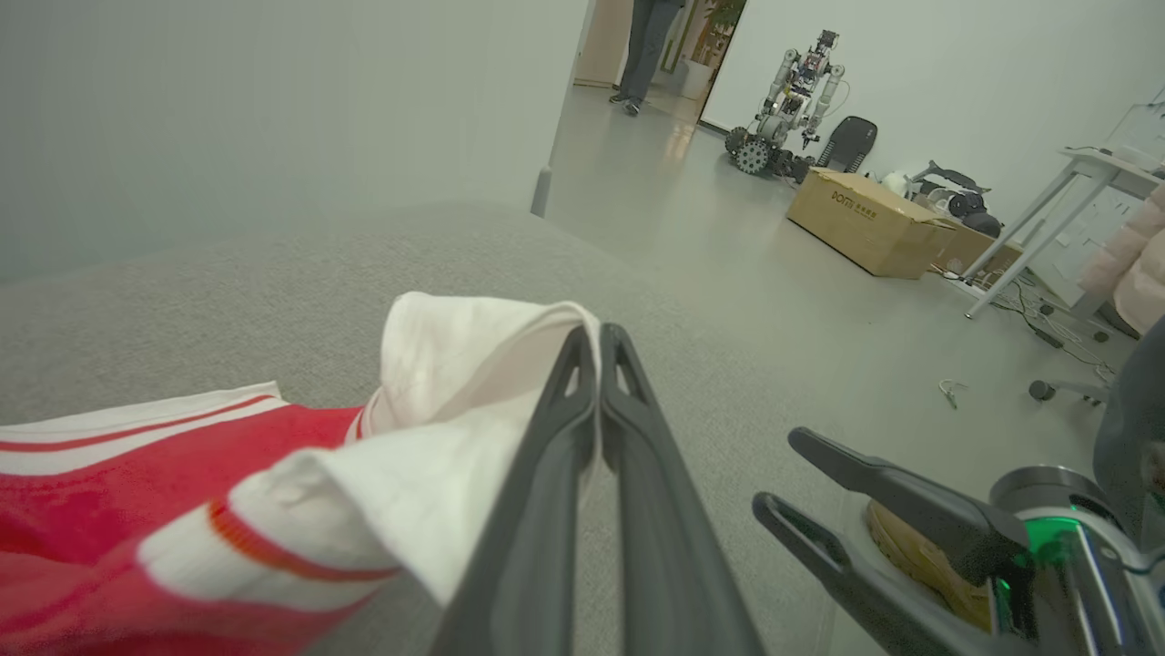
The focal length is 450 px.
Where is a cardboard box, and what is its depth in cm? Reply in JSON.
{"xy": [866, 222], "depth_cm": 205.5}
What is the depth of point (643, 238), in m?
1.74
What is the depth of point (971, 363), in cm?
169.0
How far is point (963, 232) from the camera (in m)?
2.45
